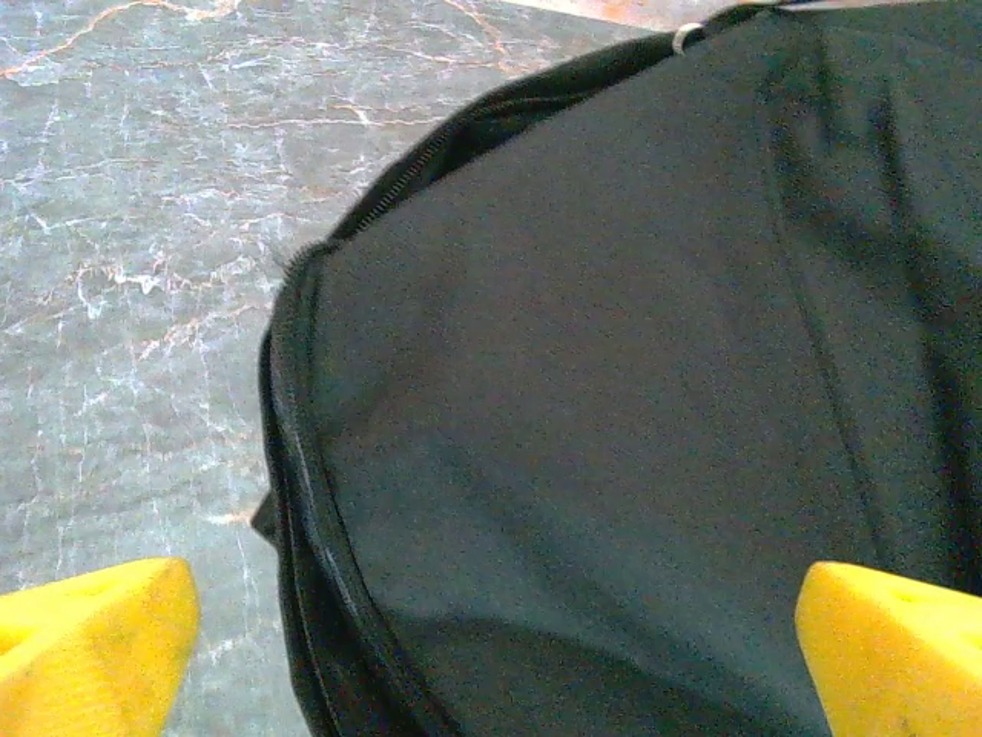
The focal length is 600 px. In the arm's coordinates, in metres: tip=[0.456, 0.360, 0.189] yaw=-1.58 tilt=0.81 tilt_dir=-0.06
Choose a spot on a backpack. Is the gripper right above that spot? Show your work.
Backpack: pixel (629, 356)
Where the gripper would land: (486, 587)
Gap right in the image ≈ 0.039 m
Gap up in the image ≈ 0.060 m
Image right, in the arm's axes = (cos(yaw), sin(yaw)) = (cos(-1.58), sin(-1.58)) = (-0.009, -1.000)
Image up, in the arm's axes = (-sin(yaw), cos(yaw)) = (1.000, -0.009)
Move = gap right · image right + gap up · image up = 0.039 · (-0.009, -1.000) + 0.060 · (1.000, -0.009) = (0.060, -0.040) m
Target = tip + move = (0.456, 0.360) + (0.060, -0.040) = (0.516, 0.320) m
Distance to move = √(0.060² + (-0.040)²) = 0.072 m
Lined up (within 0.02 m)? 0.072 ≥ 0.02, so no
